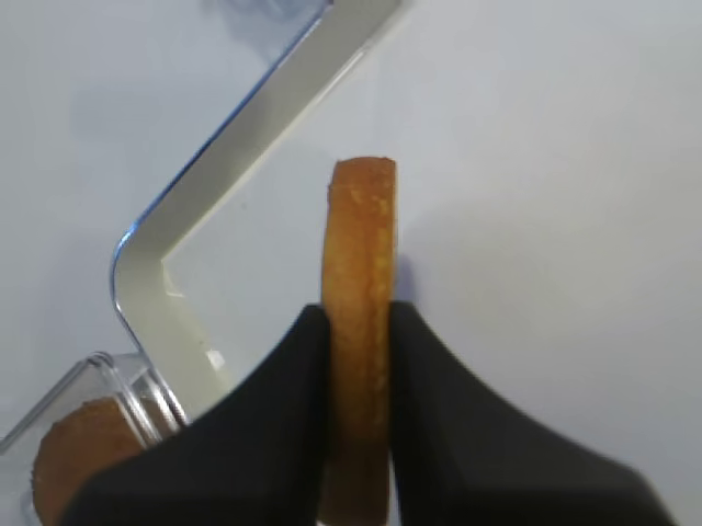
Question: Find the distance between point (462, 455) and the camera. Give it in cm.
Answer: 6.1 cm

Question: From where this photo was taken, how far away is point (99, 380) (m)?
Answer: 0.240 m

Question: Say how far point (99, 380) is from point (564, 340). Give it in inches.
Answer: 7.7 in

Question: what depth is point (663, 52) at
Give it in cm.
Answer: 18.8 cm

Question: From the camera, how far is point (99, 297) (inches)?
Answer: 11.6 in

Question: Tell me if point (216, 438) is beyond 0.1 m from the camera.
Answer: No

